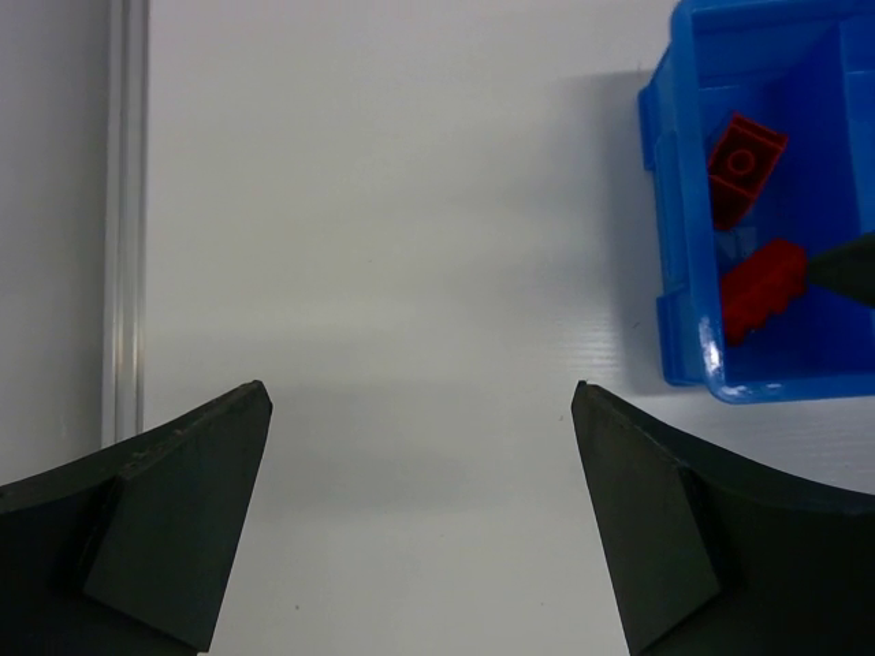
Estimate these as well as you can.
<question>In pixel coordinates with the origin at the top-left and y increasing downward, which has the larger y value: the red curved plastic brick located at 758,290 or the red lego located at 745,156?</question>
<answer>The red curved plastic brick</answer>
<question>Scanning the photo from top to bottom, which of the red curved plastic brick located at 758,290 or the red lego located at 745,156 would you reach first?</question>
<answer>The red lego</answer>
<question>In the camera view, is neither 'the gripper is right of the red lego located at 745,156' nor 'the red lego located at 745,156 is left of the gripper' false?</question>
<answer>No</answer>
